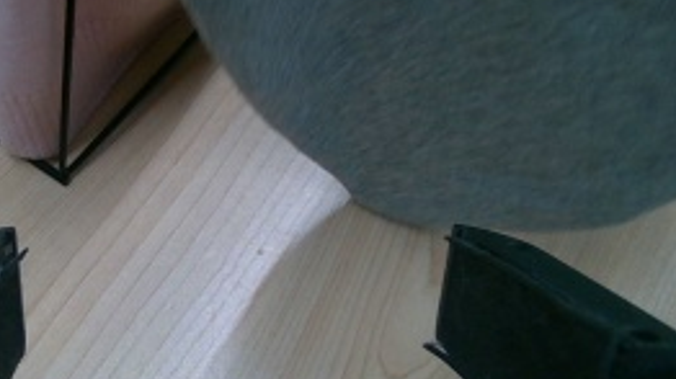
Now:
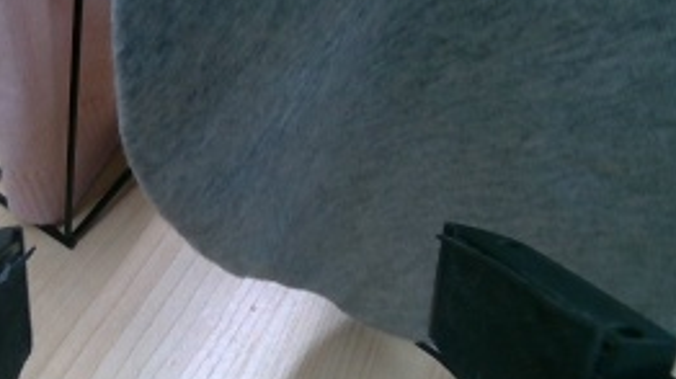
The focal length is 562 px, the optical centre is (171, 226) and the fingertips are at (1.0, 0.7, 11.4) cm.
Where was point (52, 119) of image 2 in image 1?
[47, 50]
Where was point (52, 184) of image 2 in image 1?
[47, 118]
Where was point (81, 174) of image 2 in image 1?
[77, 108]
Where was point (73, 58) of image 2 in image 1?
out of view
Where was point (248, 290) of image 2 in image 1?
[256, 232]
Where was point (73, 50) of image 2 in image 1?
out of view
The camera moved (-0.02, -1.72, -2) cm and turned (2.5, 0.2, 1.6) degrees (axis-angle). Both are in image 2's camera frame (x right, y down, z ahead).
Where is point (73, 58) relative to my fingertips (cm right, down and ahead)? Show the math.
Same point in image 1: out of view, so can't triangulate
Estimated depth: about 21.7 cm
Right of the camera = (x - centre x) * depth / focal length = (73 - 171) * 21.7 / 562 = -3.8 cm
Down from the camera = (y - centre y) * depth / focal length = (58 - 226) * 21.7 / 562 = -6.5 cm
Offset = (right, down, depth) - fingertips = (-3.8, -6.5, 21.7) - (1.0, 0.7, 11.4) = (-4.8, -7.2, 10.3) cm
Is that point where the fingertips would close? no
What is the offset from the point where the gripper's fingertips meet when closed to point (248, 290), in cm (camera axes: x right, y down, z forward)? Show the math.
Same point in image 1: (256, 232)
Lens distortion: small
With the camera's turn undone = (256, 232) rotated by (-2.5, -0.2, -1.6) degrees = (255, 254)
Disparity in y = 254 - 290 = -36 px
Pixels from centre = 254 - 226 = 28 px
Depth = (focal length * move down - pixels from centre * move ahead) / disparity = (562 * (-1.72) - 28 * (-2)) / (-36) = (-966.64 - (-56)) / (-36) = -910.64 / (-36) = 25.3 cm
Right of the camera = (x - centre x) * depth / focal length = (248 - 171) * 25.3 / 562 = 3.5 cm
Down from the camera = (y - centre y) * depth / focal length = (290 - 226) * 25.3 / 562 = 2.9 cm
Offset = (right, down, depth) - fingertips = (3.5, 2.9, 25.3) - (1.0, 0.7, 11.4) = (2.5, 2.2, 13.9) cm
Is that point where the fingertips would close? no
